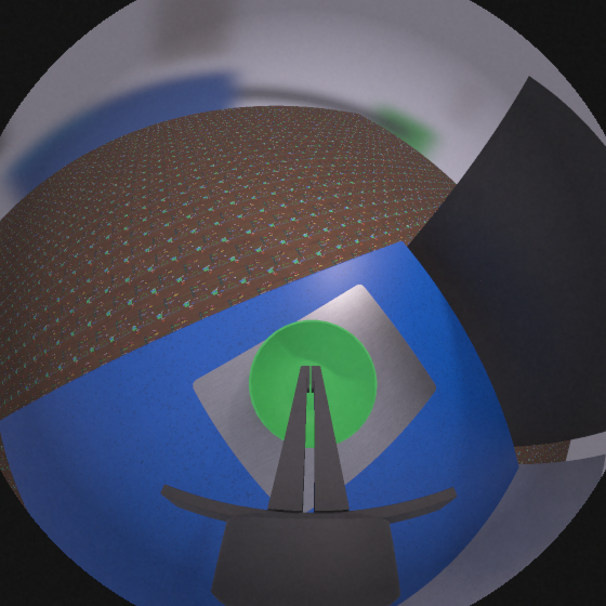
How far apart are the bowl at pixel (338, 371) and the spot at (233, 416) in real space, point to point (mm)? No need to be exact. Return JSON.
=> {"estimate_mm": 176}
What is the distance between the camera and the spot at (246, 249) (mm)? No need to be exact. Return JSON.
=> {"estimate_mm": 1289}
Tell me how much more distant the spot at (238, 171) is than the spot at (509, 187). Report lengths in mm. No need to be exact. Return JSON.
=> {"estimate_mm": 1400}
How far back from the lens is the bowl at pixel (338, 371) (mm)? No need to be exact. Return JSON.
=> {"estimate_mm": 327}
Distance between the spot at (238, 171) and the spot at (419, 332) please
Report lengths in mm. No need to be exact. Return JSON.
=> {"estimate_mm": 1985}
